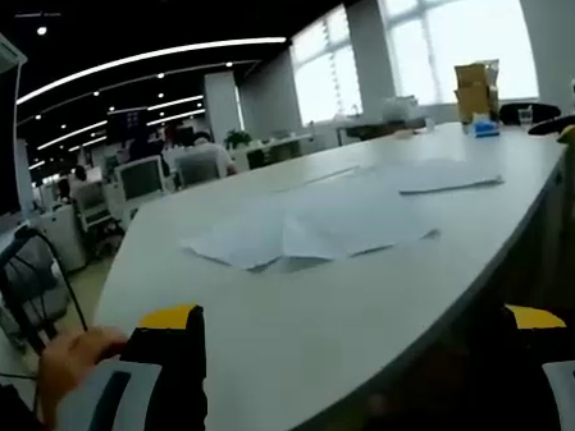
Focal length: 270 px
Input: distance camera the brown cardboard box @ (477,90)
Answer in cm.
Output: I'd estimate 128 cm.
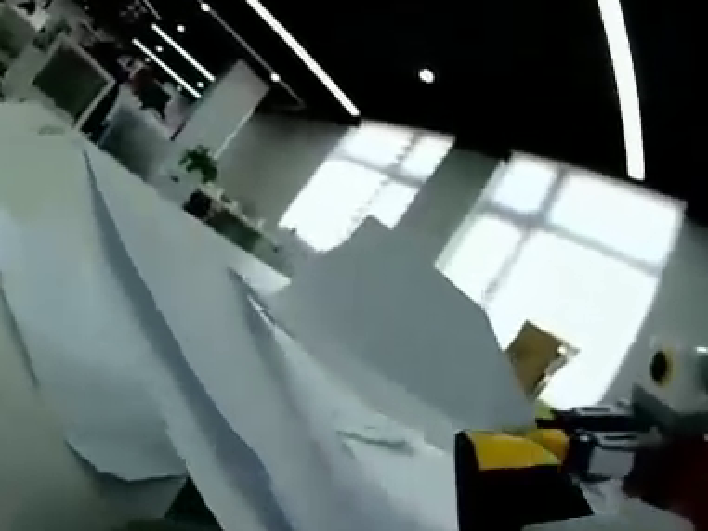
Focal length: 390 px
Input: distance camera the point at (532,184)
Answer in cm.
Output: I'd estimate 306 cm.
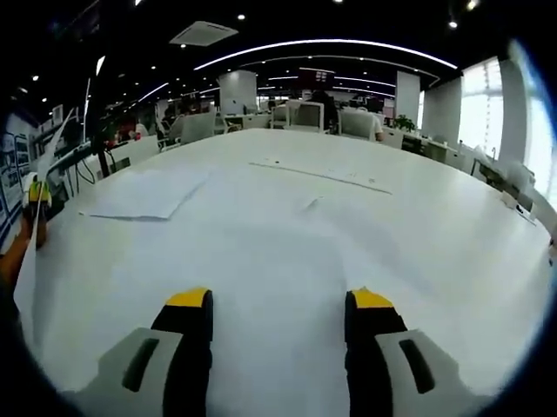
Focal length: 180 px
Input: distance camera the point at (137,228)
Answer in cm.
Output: I'd estimate 18 cm.
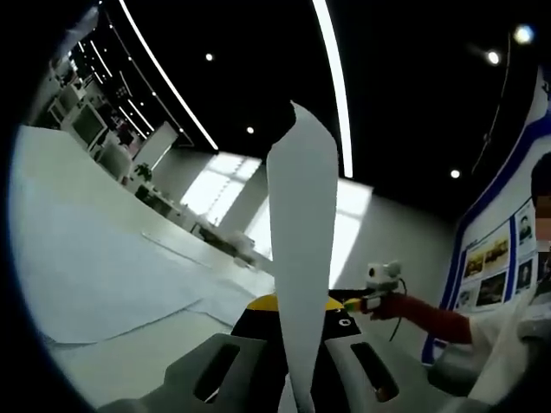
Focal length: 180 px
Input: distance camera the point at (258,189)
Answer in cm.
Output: I'd estimate 357 cm.
